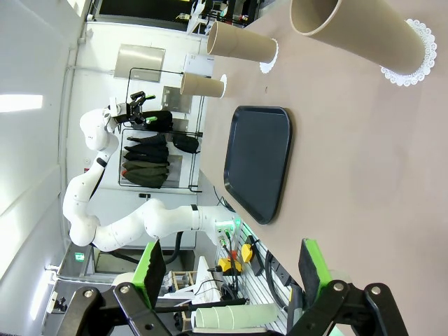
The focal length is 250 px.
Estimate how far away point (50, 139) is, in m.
3.08
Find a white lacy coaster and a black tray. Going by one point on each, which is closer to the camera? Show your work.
White lacy coaster: pixel (400, 80), depth ≈ 25.1 cm
Black tray: pixel (260, 136), depth ≈ 62.4 cm
Comparison: 25.1 < 62.4
Answer: white lacy coaster
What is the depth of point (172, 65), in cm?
398.3
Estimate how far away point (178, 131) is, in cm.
431.3
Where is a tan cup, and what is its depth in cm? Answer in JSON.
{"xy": [229, 41], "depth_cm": 52.3}
